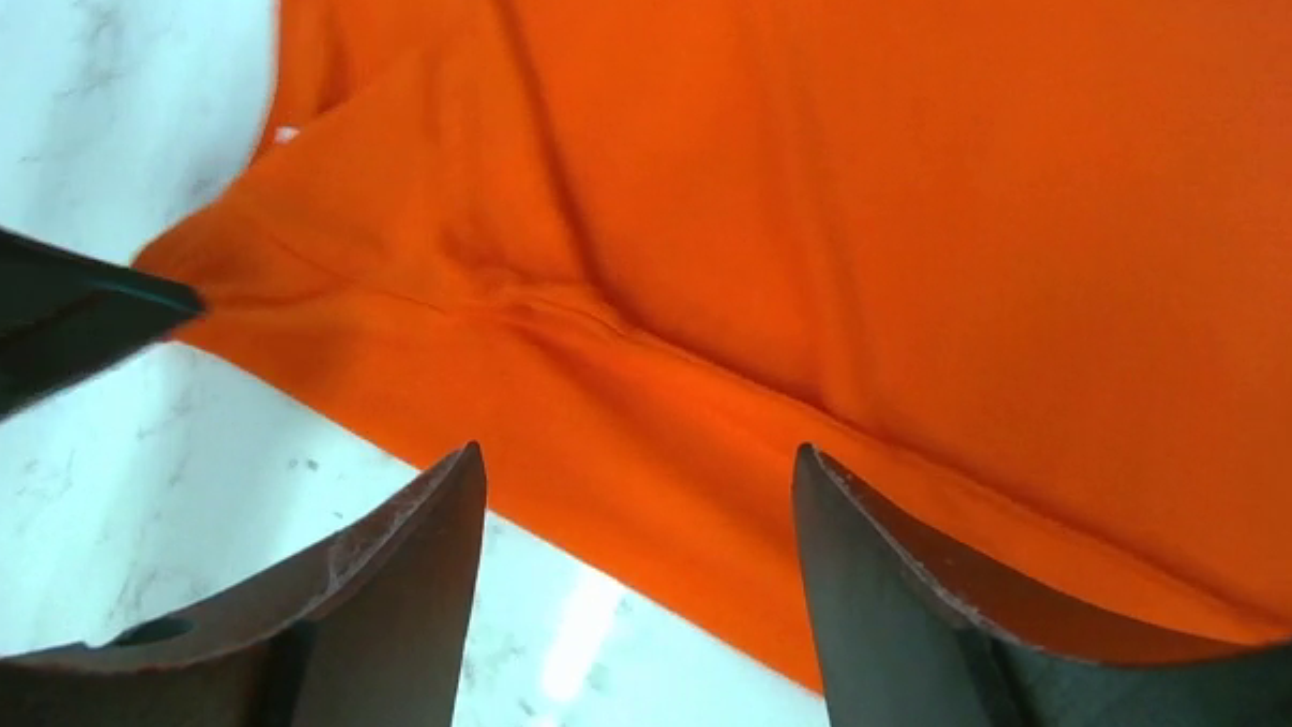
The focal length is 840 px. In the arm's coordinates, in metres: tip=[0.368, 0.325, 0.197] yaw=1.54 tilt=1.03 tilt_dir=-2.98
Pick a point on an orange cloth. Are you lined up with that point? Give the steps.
Orange cloth: pixel (710, 155)
Spot straight below the gripper: (781, 469)
Offset right in the picture ≈ -0.024 m
Offset up in the picture ≈ 0.124 m
Picture right, in the arm's axes = (cos(yaw), sin(yaw)) = (cos(1.54), sin(1.54)) = (0.031, 1.000)
Picture up, in the arm's axes = (-sin(yaw), cos(yaw)) = (-1.000, 0.031)
Move = offset right × picture right + offset up × picture up = -0.024 × (0.031, 1.000) + 0.124 × (-1.000, 0.031) = (-0.125, -0.020) m
Goal = tip + move = (0.368, 0.325) + (-0.125, -0.020) = (0.243, 0.305) m
Length of the move = √((-0.125)² + (-0.020)²) = 0.127 m
Lined up (within 0.02 m)? 0.127 ≥ 0.02, so no
